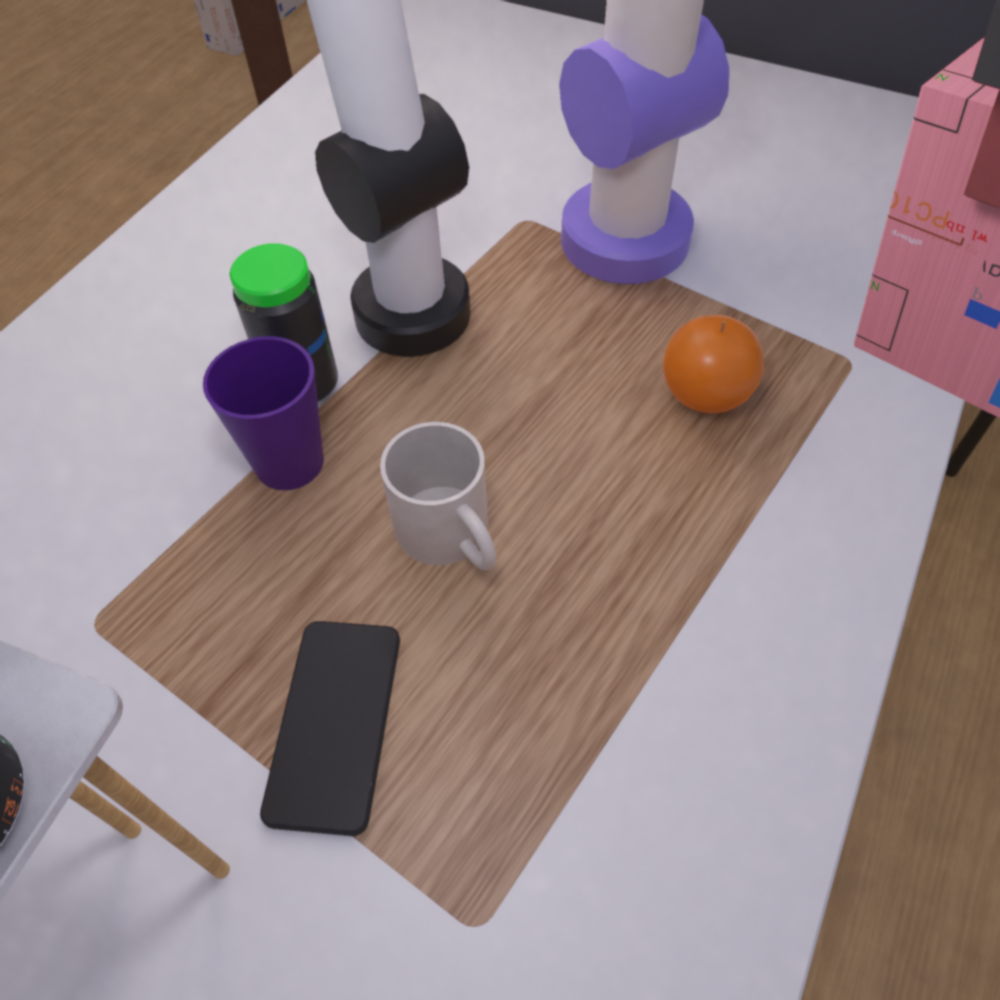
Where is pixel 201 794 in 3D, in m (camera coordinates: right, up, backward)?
(-0.191, -0.189, -0.561)

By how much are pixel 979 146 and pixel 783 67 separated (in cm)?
84.6

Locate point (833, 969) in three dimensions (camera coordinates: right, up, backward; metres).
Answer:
(0.462, -0.651, -1.215)

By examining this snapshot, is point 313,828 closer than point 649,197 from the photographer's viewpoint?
Yes

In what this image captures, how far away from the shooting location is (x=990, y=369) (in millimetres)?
349

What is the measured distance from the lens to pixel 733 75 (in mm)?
1023

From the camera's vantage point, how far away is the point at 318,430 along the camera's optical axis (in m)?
0.67

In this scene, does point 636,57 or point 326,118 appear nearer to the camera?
point 636,57

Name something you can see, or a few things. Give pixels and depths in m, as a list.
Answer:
- mug (437,476): 0.678 m
- phone (332,730): 0.575 m

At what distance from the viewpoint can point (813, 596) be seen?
2.077ft

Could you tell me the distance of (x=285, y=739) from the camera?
572mm

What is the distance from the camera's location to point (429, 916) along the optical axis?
1.698 feet

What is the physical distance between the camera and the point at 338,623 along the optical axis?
61.9cm

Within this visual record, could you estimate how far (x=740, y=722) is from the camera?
1.906 feet

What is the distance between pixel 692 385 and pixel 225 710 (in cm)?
42.0

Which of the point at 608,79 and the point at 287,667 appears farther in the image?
the point at 608,79

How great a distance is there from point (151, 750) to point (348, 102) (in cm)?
46.1

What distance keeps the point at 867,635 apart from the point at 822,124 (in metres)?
0.62
